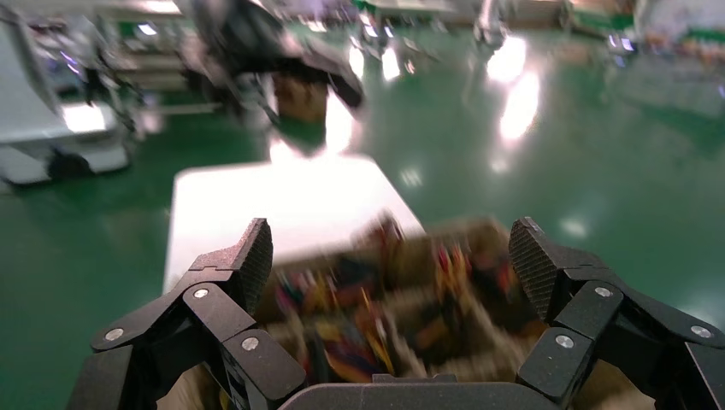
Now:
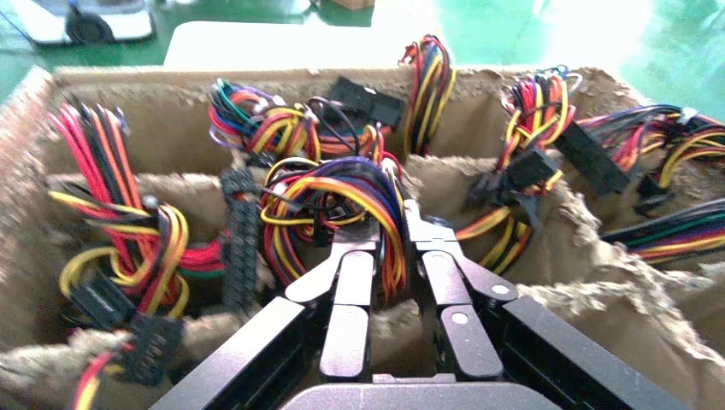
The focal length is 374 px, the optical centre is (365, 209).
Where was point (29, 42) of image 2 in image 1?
[7, 184]
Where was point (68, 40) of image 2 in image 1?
[47, 179]
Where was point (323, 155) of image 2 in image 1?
[339, 306]
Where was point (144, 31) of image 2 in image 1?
[121, 163]
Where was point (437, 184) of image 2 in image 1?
[404, 313]
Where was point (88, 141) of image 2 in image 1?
hidden
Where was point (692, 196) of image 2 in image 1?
hidden
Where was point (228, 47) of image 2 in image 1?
[223, 193]
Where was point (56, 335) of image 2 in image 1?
out of view
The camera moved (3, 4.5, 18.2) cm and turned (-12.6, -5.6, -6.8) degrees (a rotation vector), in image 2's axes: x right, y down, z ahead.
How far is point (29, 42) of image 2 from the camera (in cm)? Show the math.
Same point in image 1: (7, 184)
Lens distortion: small
With the camera's turn undone = (7, 184) rotated by (12.6, 5.6, 6.8) degrees = (66, 65)
Shift in x = 66 − 29 = 37 px
Pixels from centre = 66 − 365 = -299 px
Depth = (focal length × move right − pixels from centre × move ahead) / shift = (374 × 3 − (-299) × 18.2) / 37 = (1122 − (-5441.8)) / 37 = 6563.8 / 37 = 177.4 cm
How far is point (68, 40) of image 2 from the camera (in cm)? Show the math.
Same point in image 1: (47, 179)
Lens distortion: small
With the camera's turn undone = (47, 179) rotated by (12.6, 5.6, 6.8) degrees = (101, 64)
Shift in x = 101 − 68 = 33 px
Pixels from centre = 101 − 365 = -264 px
Depth = (focal length × move right − pixels from centre × move ahead) / shift = (374 × 3 − (-264) × 18.2) / 33 = (1122 − (-4804.8)) / 33 = 5926.8 / 33 = 179.6 cm
